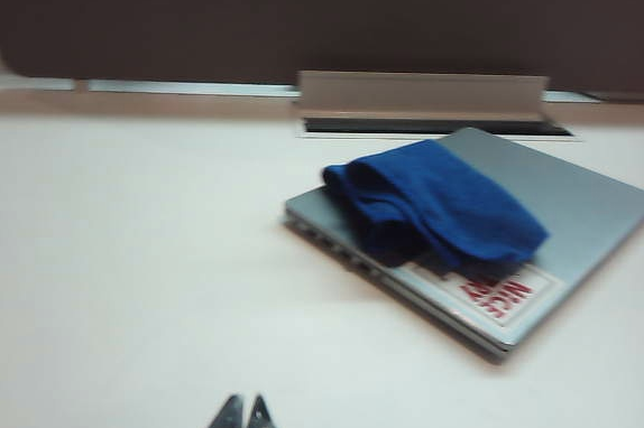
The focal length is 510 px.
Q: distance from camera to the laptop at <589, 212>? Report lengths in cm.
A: Around 48.5 cm.
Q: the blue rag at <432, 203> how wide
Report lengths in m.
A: Around 0.152 m.
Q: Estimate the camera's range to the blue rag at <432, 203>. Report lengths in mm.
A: Around 415 mm.
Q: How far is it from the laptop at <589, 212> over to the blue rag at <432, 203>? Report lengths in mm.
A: Around 181 mm.
